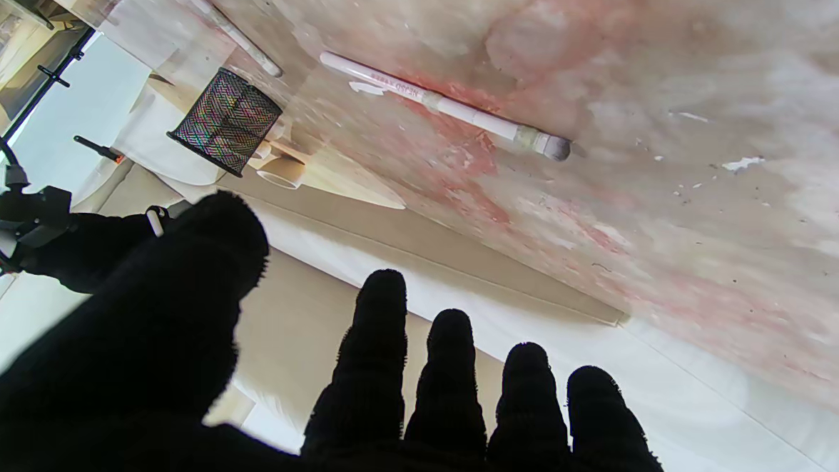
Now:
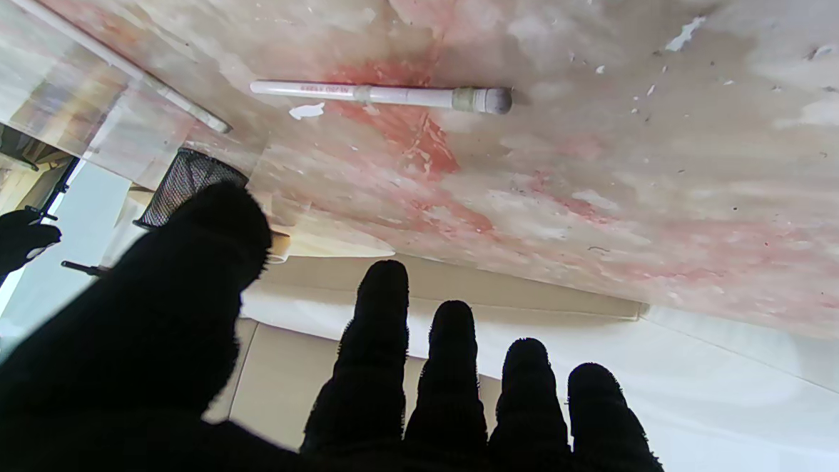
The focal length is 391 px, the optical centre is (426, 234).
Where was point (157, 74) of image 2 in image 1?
[225, 12]
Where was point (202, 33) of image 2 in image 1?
[288, 1]
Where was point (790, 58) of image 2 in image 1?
[823, 208]
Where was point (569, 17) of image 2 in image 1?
[647, 117]
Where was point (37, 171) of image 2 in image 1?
[51, 28]
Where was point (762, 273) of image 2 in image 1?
[739, 327]
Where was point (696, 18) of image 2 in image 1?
[757, 157]
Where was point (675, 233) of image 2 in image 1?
[675, 278]
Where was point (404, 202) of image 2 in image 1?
[432, 178]
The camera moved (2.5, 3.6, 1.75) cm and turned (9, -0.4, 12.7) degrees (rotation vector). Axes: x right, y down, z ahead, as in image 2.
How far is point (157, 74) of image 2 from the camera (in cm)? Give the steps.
Match in image 1: (225, 12)
Lens distortion: small
Corrected for the turn = (225, 12) rotated by (-9, 0.4, -12.7) degrees = (206, 132)
Parallax in y = 132 − 74 = 58 px
Pixels from centre = 132 − 234 = -102 px
Depth = (focal length × move down − pixels from centre × move ahead) ÷ parallax = (391 × 3.6 − (-102) × 1.75) ÷ 58 = (1407.6 − (-178.5)) ÷ 58 = 1586.1 ÷ 58 = 27.3 cm
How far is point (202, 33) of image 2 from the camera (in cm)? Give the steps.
Match in image 1: (288, 1)
Lens distortion: small
Corrected for the turn = (288, 1) rotated by (-9, 0.4, -12.7) degrees = (263, 110)
Parallax in y = 110 − 33 = 77 px
Pixels from centre = 110 − 234 = -124 px
Depth = (focal length × move down − pixels from centre × move ahead) ÷ parallax = (391 × 3.6 − (-124) × 1.75) ÷ 77 = (1407.6 − (-217)) ÷ 77 = 1624.6 ÷ 77 = 21.1 cm
